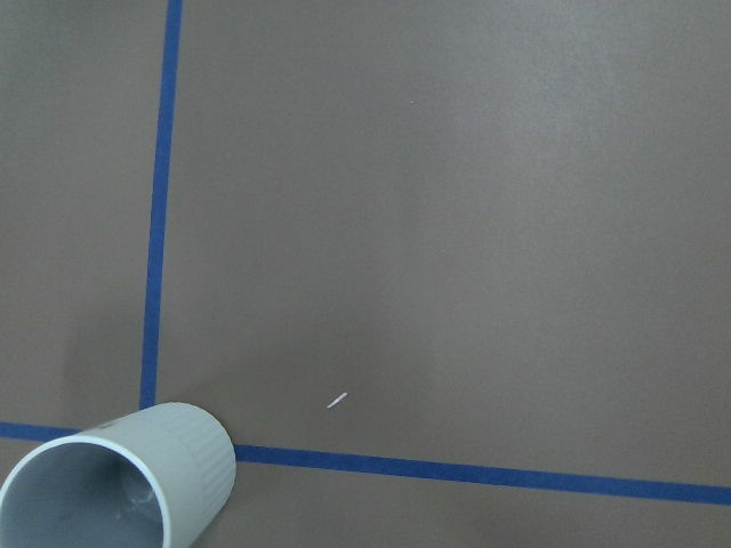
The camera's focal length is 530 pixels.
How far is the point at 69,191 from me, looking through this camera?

346 mm.

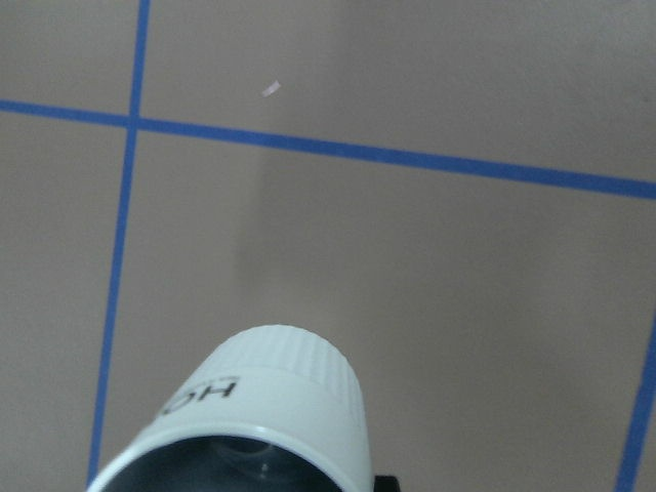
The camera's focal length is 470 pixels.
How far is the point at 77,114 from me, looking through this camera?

396 mm.

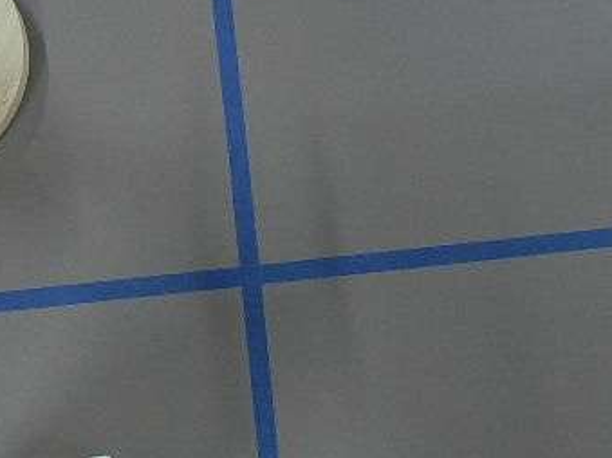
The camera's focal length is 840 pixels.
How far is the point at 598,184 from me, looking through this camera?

432 mm.

